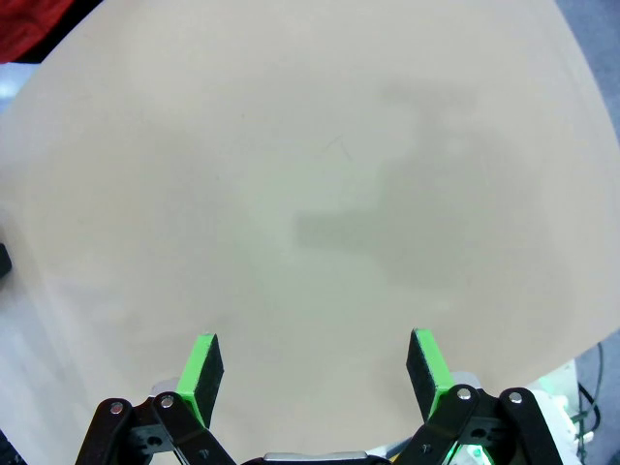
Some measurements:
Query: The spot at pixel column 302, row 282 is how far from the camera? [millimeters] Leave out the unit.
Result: 315
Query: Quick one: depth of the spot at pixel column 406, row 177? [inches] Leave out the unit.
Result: 11.2
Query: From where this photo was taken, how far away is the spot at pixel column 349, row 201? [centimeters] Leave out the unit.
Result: 29.4
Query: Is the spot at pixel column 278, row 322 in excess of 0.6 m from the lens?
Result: no
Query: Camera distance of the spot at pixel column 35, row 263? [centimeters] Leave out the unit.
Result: 36.0
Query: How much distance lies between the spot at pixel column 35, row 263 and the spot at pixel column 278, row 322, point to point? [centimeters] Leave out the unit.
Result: 33.5
